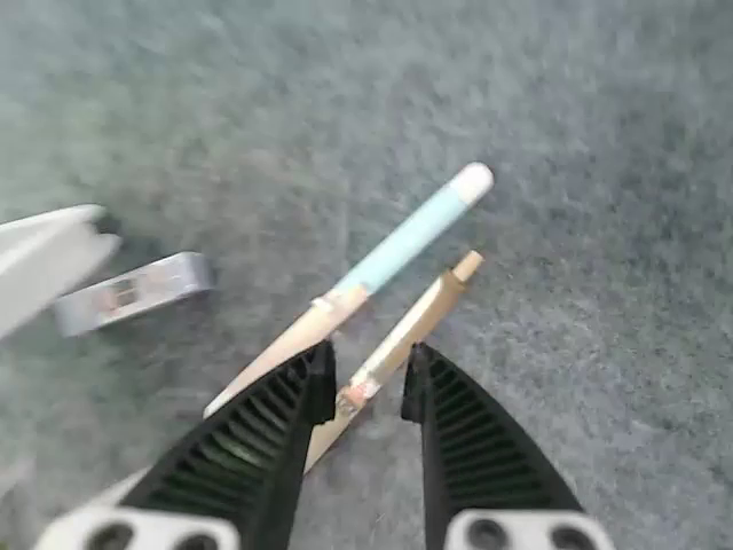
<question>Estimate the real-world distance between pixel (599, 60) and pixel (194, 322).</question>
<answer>Approx. 196 millimetres.</answer>
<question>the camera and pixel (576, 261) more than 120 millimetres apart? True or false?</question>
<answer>True.</answer>
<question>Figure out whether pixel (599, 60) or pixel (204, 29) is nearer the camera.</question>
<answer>Pixel (599, 60).</answer>
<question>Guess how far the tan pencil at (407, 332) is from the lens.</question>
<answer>Approx. 198 millimetres.</answer>
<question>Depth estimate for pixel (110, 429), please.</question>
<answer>Approx. 225 millimetres.</answer>
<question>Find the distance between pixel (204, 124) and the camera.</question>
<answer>Approx. 230 millimetres.</answer>
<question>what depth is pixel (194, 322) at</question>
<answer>Approx. 221 millimetres.</answer>
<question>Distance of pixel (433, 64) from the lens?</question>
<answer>Approx. 214 millimetres.</answer>
